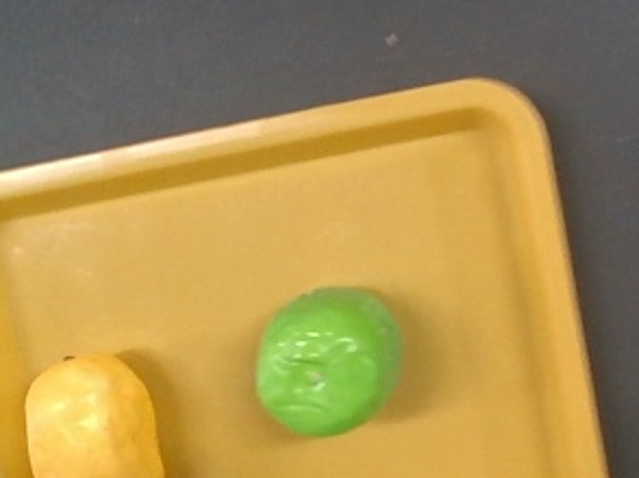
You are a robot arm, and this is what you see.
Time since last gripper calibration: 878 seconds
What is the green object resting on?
A yellow tray
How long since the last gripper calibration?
It has been 878 seconds since the last gripper calibration.
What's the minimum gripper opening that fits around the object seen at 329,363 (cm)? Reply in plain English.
It measures about 6.8 centimetres.
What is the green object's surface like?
It is shiny, with creases and dents and a small pale spot.
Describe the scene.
A yellow tray with a raised rim and rounded corner sits on a dark grey surface. In it are a shiny, rounded green object and a smooth yellow object that is cut off by the bottom edge of the photo.
